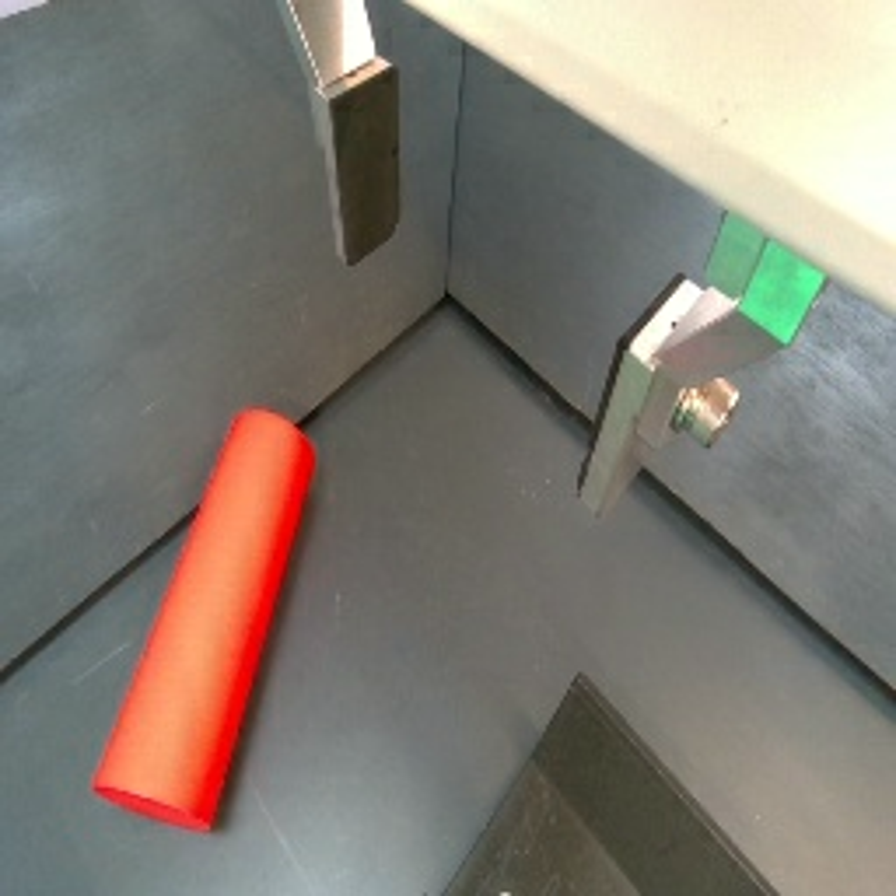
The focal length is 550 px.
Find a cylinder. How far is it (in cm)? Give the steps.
Position in the image: (211, 624)
Edges: (165, 597), (266, 636)
Size in pixels = √((266 − 165)² + (636 − 597)²) = 108 px
Physical size ≈ 4.8 cm
Depth = focal length × physical size / size in pixels = 550 × 4.8 / 108 = 24.4 cm
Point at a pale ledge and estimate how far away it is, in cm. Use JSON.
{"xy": [698, 89], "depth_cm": 6.4}
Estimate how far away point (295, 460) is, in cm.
30.1
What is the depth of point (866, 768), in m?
0.266
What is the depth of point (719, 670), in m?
0.288
